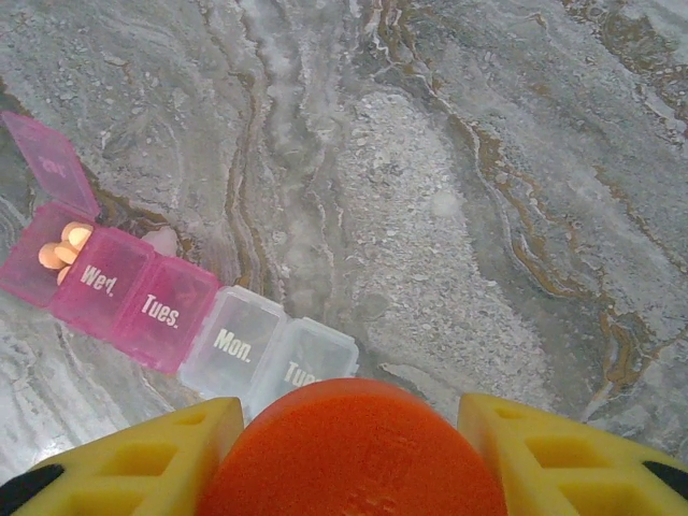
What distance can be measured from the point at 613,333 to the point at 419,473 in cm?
14.2

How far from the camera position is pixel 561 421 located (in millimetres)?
76

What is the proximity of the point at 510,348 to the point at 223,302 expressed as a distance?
0.114 m

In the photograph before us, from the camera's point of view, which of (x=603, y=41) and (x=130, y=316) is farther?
(x=603, y=41)

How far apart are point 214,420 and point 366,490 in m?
0.032

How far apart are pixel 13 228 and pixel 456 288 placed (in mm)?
201

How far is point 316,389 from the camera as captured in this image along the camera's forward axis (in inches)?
2.81

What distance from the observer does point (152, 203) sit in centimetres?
19.1

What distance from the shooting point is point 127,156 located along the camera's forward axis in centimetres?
19.7

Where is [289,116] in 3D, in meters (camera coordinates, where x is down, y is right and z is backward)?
(-0.067, -0.026, -0.199)

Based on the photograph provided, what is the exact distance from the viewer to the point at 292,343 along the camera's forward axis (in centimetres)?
15.0

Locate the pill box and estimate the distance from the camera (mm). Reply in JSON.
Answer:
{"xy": [161, 301], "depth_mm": 156}

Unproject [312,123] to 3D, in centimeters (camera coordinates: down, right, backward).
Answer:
(-6.4, -1.6, -19.7)

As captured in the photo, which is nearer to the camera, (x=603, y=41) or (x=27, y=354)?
(x=27, y=354)

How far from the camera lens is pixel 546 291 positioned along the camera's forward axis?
0.569 feet

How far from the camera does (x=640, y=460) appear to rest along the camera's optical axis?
6.2 cm

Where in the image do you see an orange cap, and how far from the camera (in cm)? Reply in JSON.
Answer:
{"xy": [349, 457], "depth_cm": 6.4}

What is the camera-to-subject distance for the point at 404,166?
0.190m
